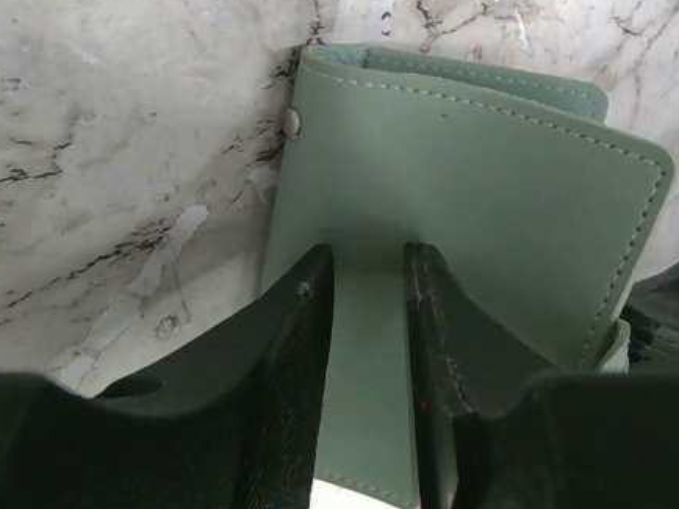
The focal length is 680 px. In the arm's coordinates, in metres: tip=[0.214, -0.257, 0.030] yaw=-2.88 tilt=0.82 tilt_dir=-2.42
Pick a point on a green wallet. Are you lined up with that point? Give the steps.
Green wallet: at (456, 155)
Spot straight below the gripper: (366, 257)
Gap right in the image ≈ 0.017 m
Gap up in the image ≈ 0.022 m
Image right, in the arm's axes = (cos(yaw), sin(yaw)) = (cos(-2.88), sin(-2.88)) = (-0.966, -0.259)
Image up, in the arm's axes = (-sin(yaw), cos(yaw)) = (0.259, -0.966)
Move = gap right * image right + gap up * image up = 0.017 * (-0.966, -0.259) + 0.022 * (0.259, -0.966) = (-0.011, -0.026) m
Target = tip + move = (0.214, -0.257) + (-0.011, -0.026) = (0.203, -0.283) m
Length of the move = sqrt((-0.011)^2 + (-0.026)^2) = 0.028 m
Lined up (within 0.02 m)? 0.028 >= 0.02, so no
